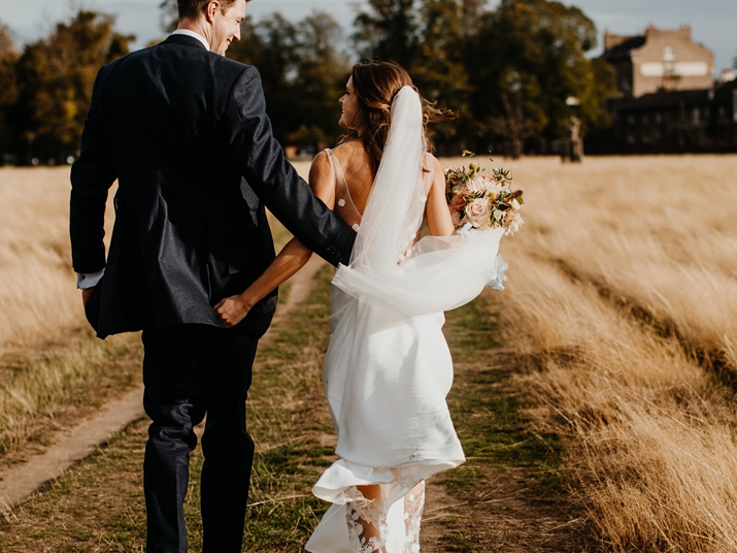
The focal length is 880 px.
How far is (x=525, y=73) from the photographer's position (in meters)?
57.4

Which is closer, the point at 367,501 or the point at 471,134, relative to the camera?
the point at 367,501

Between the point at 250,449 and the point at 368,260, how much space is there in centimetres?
85

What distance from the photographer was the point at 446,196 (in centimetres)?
379

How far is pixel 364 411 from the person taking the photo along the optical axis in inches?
131

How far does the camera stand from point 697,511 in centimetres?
368

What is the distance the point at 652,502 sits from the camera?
3.97m

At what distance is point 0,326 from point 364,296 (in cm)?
654

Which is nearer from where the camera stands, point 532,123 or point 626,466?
point 626,466

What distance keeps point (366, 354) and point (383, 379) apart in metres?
0.12

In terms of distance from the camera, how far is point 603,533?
389cm

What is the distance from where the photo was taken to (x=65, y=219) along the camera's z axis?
18998 millimetres

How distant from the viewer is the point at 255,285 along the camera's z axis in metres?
3.18

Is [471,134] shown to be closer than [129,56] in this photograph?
No

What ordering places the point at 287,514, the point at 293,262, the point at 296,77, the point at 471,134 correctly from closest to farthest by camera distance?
the point at 293,262, the point at 287,514, the point at 471,134, the point at 296,77

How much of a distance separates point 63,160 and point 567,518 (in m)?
69.6

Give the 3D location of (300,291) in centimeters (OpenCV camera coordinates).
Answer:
(-92, 20, 1196)

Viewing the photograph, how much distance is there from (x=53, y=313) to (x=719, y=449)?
289 inches

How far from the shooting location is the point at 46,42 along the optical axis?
205ft

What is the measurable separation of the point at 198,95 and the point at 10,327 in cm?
652

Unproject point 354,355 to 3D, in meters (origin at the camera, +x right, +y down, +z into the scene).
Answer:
(-0.05, 0.30, 3.38)

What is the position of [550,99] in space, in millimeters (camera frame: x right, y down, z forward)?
(12267, -11880, 57916)

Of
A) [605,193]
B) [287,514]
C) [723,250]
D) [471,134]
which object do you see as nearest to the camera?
[287,514]
